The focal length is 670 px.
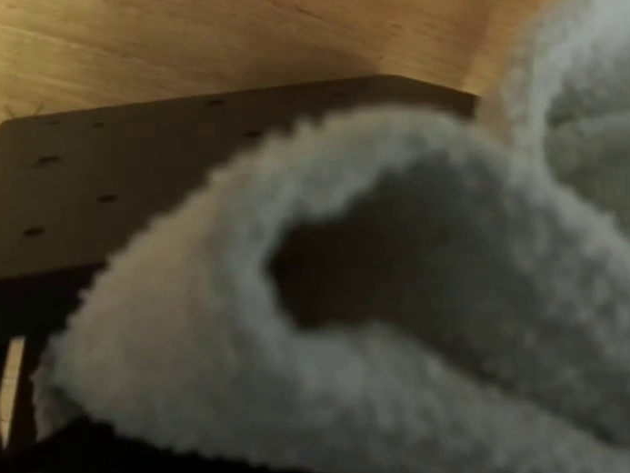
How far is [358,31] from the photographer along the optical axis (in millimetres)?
233

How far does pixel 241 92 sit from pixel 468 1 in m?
0.089

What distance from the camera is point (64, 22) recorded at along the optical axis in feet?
0.658

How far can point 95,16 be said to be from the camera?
20.3 cm

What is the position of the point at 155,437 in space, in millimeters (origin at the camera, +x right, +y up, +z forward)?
(-21, -27, 88)

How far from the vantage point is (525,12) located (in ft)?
0.824

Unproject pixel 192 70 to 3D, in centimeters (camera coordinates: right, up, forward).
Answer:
(-4.1, 5.6, 21.9)

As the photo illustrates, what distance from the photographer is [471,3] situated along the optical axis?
0.243m

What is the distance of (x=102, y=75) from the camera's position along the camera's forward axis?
0.210 meters

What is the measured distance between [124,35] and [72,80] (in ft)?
0.074

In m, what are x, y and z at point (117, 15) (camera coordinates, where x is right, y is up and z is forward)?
(-0.063, 0.071, 0.205)

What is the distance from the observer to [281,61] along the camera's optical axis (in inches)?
8.97

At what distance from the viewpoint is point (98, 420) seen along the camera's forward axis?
9.3cm

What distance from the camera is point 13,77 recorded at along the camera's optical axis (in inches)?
7.93
